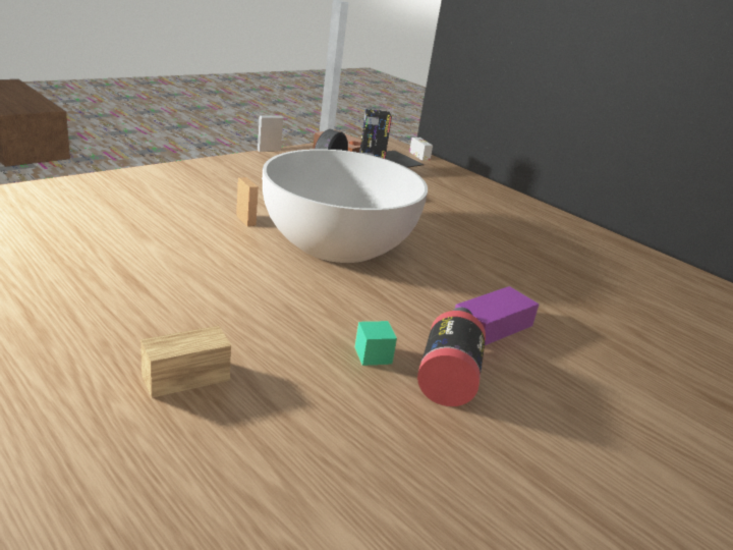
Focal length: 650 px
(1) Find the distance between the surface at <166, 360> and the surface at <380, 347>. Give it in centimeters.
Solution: 24.5 centimeters
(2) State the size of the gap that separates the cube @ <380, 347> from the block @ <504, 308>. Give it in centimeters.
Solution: 11.2 centimeters
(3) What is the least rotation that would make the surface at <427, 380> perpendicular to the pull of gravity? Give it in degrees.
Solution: 90 degrees
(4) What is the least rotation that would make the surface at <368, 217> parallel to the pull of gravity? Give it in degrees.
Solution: 2 degrees
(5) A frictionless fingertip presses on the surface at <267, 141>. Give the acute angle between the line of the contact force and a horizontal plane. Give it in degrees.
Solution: 0 degrees
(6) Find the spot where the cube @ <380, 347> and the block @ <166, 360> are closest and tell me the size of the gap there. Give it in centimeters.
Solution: 15.8 centimeters
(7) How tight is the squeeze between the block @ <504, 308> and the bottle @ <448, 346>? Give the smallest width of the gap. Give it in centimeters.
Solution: 0.4 centimeters
